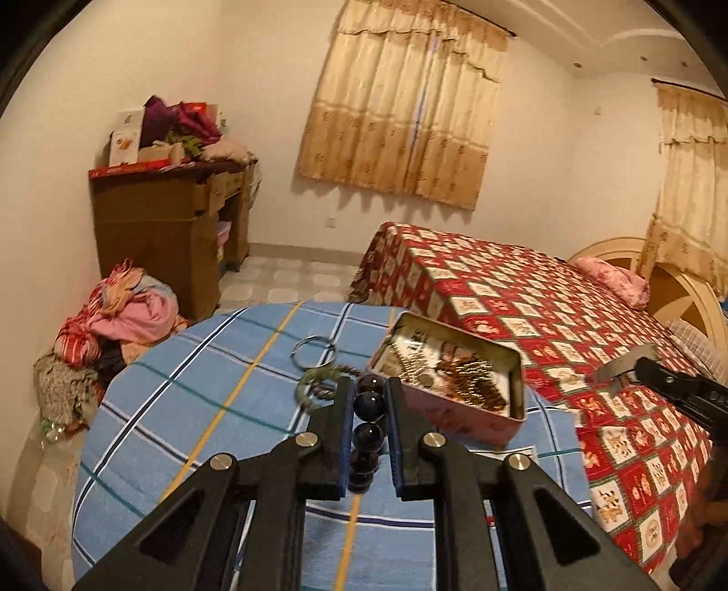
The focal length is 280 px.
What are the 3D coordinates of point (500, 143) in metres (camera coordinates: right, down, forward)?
(1.168, -1.491, 1.918)

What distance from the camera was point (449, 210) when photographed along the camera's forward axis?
2.229 m

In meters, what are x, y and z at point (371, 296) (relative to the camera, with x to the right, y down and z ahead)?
(0.024, -0.088, 1.469)

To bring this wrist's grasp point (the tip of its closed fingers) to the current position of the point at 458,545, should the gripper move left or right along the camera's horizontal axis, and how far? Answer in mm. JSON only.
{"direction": "right", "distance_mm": 18}

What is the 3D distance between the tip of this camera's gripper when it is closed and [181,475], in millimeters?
202

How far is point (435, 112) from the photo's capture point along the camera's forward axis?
1708 millimetres

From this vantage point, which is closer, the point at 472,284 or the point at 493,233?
the point at 472,284

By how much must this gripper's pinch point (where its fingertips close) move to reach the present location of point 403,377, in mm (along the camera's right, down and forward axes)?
(49, 50, 232)

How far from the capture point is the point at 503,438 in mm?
270

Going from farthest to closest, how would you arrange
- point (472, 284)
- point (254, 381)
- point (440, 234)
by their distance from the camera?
point (440, 234) → point (472, 284) → point (254, 381)

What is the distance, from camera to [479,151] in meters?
1.915

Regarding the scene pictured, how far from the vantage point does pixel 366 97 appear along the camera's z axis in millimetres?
1605

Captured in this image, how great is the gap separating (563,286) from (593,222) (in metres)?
1.377

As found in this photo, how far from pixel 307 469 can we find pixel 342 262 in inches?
90.69

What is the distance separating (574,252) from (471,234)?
1.034m

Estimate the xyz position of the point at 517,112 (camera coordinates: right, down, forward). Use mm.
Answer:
(1359, -1818, 1758)

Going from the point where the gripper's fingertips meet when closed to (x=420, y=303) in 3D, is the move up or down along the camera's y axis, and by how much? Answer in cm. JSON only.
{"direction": "up", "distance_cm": 6.6}

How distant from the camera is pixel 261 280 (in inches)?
71.64

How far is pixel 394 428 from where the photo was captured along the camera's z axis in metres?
0.080

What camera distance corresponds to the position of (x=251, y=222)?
2.014 metres

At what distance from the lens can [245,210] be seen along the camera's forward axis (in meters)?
1.759

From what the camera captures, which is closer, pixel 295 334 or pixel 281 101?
pixel 295 334

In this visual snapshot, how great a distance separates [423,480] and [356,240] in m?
2.298

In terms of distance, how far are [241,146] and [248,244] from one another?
92.8 cm

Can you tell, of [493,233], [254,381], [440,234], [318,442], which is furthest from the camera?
[493,233]

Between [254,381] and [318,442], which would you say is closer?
[318,442]

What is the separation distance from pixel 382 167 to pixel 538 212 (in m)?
1.641
